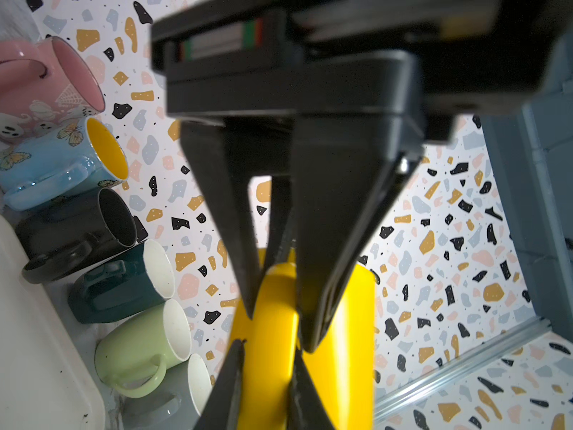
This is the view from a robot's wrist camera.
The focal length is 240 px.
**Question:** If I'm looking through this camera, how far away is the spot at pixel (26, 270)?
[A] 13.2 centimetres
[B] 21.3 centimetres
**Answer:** [B] 21.3 centimetres

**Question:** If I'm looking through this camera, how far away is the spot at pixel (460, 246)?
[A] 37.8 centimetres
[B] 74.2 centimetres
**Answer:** [B] 74.2 centimetres

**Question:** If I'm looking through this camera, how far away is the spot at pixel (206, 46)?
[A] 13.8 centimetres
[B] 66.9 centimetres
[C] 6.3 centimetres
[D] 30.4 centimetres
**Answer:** [C] 6.3 centimetres

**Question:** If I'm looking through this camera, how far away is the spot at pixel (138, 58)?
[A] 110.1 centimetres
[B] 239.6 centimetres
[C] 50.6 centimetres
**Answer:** [C] 50.6 centimetres

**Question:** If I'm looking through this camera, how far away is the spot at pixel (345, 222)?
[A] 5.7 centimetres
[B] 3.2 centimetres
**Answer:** [A] 5.7 centimetres

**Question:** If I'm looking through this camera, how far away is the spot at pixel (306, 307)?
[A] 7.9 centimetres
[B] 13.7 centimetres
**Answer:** [A] 7.9 centimetres

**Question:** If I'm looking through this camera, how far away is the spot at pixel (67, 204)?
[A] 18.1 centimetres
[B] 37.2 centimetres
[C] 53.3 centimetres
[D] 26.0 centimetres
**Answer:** [D] 26.0 centimetres

